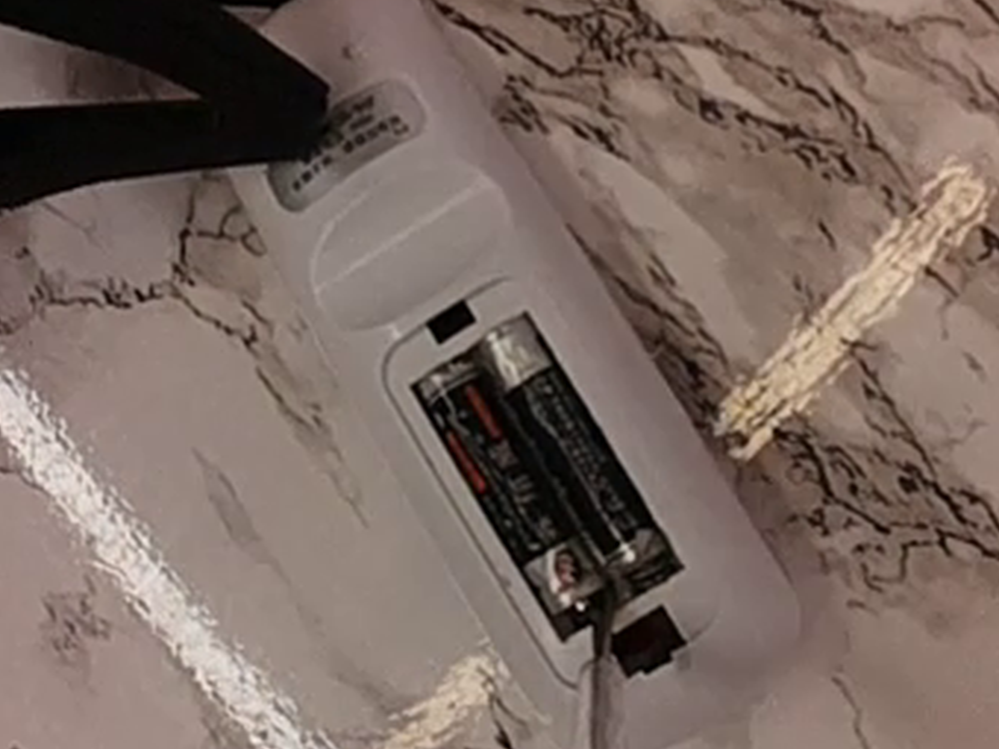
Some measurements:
From the viewpoint of this photo, the battery near (462, 400) is 6.0 in away.
Lengthwise, the battery near (462, 400) comes in at around 1.7 in.
The physical width of the battery near (462, 400) comes out to 0.4 in.
